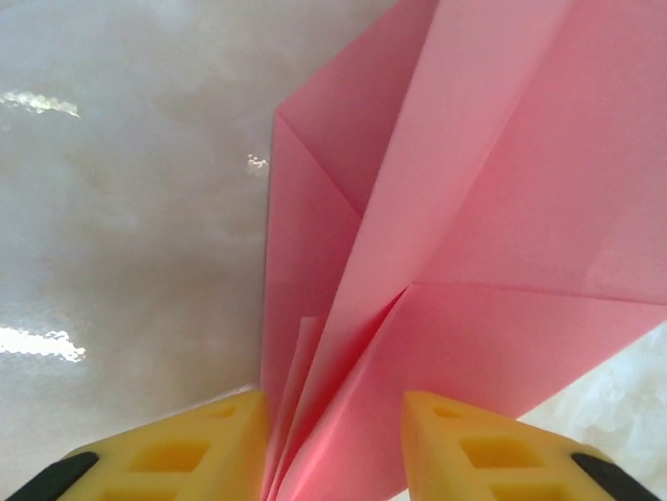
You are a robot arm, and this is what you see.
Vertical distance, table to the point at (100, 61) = 0.0 cm.
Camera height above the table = 8.8 cm.
